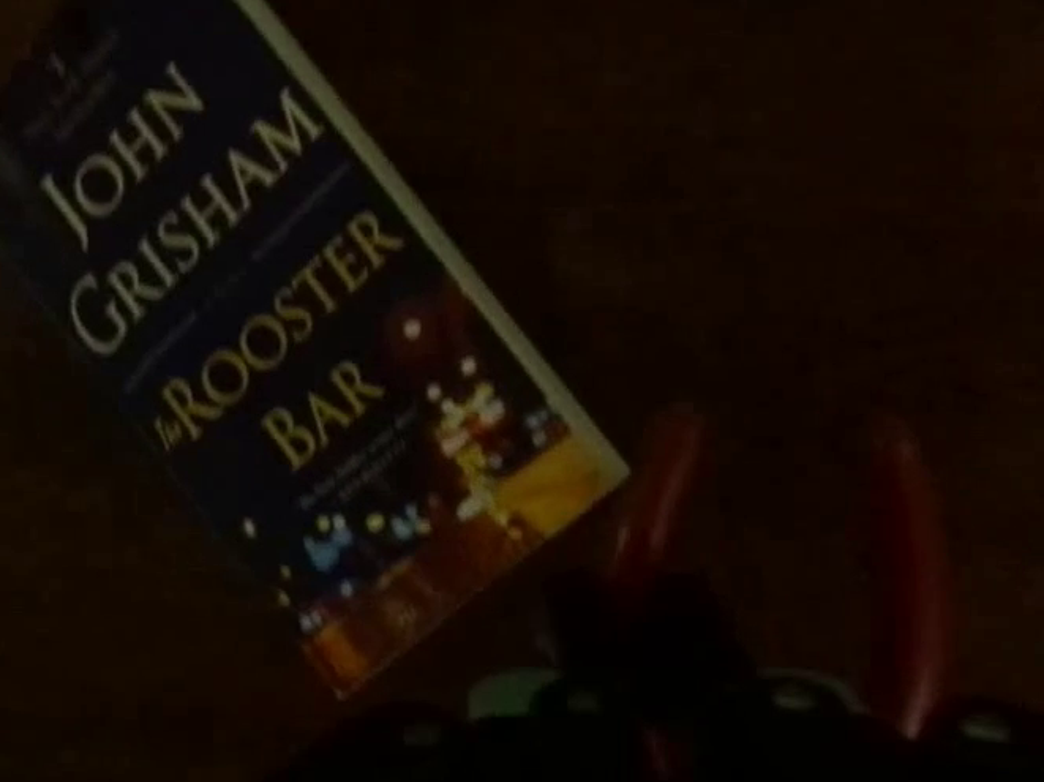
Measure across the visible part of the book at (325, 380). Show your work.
Physical size ≈ 19.4 cm
Edges: (49, 24), (485, 585)
Apparent size = sqrt((485 - 49)^2 + (585 - 24)^2) = 711 px
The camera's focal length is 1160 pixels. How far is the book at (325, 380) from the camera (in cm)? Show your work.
Depth = focal length * physical size / apparent size = 1160 * 19.4 / 711 = 31.7 cm
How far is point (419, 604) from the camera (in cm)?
30.9
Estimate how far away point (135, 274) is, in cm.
32.3
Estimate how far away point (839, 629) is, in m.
0.30
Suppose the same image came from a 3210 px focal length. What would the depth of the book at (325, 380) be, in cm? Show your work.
Depth = focal length * physical size / apparent size = 3210 * 19.4 / 711 = 87.6 cm
